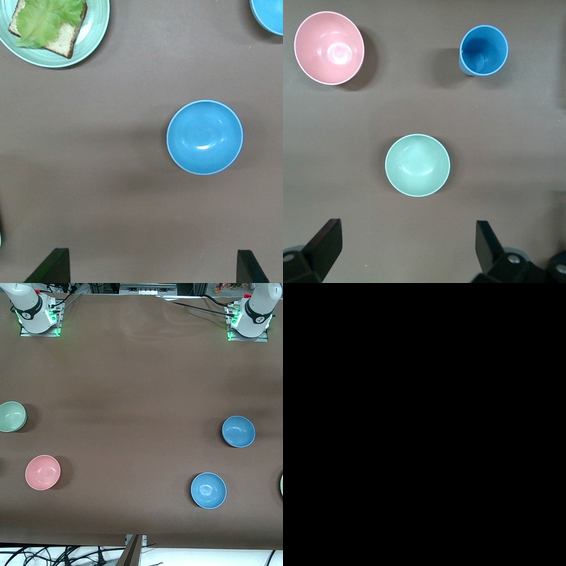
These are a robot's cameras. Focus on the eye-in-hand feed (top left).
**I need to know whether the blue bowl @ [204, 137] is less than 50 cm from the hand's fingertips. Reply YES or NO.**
YES

